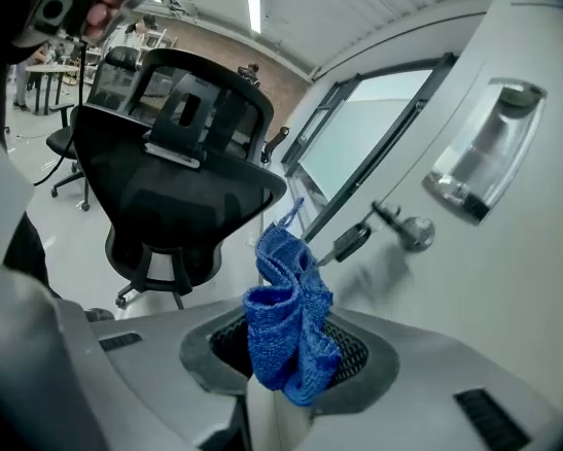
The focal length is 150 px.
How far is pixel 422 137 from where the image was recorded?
0.077m

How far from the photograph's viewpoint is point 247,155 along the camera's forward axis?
321mm

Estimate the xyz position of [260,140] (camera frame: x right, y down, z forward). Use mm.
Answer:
(-47, -186, 315)

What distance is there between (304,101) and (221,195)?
396.3 centimetres

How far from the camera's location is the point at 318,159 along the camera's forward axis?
81.06 inches

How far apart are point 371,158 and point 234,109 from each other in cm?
107.9

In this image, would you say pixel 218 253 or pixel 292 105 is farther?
pixel 292 105

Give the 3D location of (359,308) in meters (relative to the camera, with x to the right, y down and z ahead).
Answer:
(0.047, 0.052, 0.083)

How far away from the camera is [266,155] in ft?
9.835

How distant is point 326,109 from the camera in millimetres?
2293

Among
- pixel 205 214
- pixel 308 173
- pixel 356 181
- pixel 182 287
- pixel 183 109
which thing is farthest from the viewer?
pixel 308 173

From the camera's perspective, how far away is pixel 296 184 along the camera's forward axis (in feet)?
8.417

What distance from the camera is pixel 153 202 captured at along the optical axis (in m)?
0.291

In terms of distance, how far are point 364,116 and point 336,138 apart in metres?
0.480

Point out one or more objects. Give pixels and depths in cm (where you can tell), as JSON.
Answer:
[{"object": "bunched blue cloth", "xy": [288, 317]}, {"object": "black office chair", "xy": [169, 158], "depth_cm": 20.6}, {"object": "key", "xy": [353, 238]}]

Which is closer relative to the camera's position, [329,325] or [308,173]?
[329,325]

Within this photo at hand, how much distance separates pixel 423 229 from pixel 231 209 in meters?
0.396

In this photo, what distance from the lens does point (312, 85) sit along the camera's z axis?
2903 millimetres
